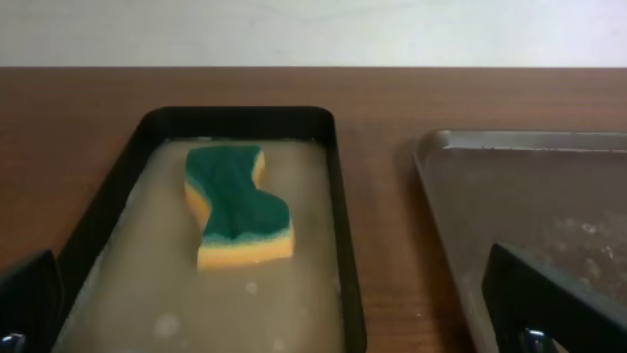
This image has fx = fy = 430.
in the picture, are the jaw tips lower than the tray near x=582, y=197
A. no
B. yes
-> B. yes
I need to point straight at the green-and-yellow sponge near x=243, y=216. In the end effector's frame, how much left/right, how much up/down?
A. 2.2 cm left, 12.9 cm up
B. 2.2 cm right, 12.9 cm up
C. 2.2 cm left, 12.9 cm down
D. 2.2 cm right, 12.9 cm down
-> C. 2.2 cm left, 12.9 cm down
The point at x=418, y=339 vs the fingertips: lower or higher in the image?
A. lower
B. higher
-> A. lower
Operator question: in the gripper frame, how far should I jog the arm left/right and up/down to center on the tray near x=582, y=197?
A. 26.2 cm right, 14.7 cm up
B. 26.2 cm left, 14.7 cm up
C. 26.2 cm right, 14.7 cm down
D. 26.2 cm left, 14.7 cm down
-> C. 26.2 cm right, 14.7 cm down
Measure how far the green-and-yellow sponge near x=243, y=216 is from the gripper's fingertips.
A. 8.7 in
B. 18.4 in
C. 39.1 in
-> A. 8.7 in
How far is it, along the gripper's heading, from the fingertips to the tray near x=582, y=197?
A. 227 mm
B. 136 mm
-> A. 227 mm
